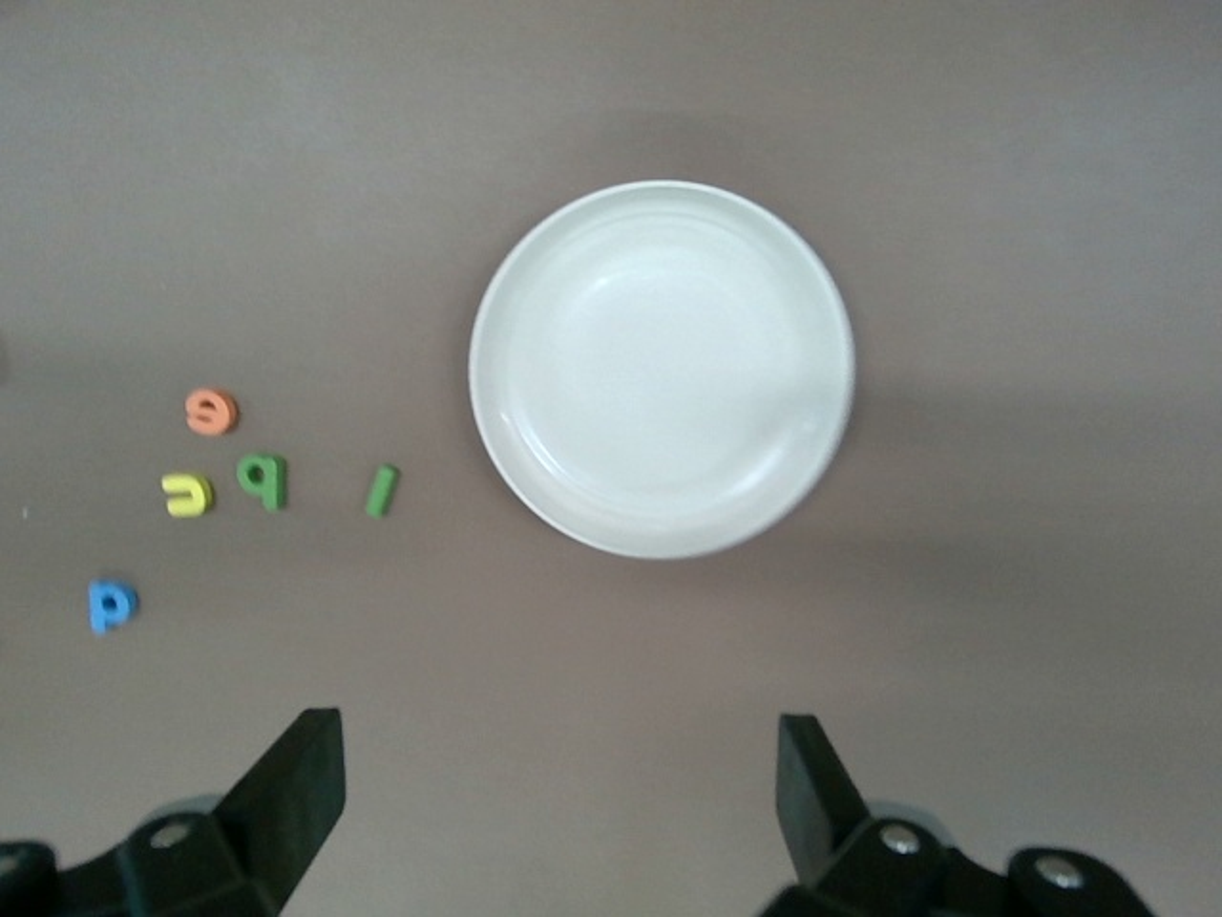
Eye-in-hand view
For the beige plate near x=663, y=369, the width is 19.9 cm.
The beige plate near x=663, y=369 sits 40.5 cm from the camera.
